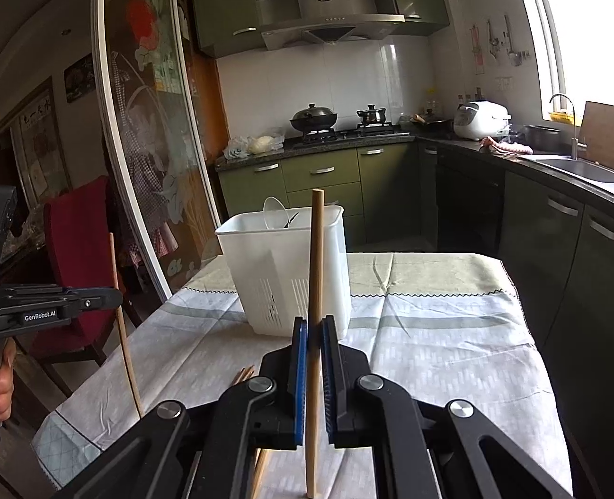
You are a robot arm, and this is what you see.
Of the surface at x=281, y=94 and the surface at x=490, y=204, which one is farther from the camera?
The surface at x=281, y=94
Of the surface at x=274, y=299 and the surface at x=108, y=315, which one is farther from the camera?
The surface at x=108, y=315
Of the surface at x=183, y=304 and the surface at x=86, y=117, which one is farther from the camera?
The surface at x=86, y=117
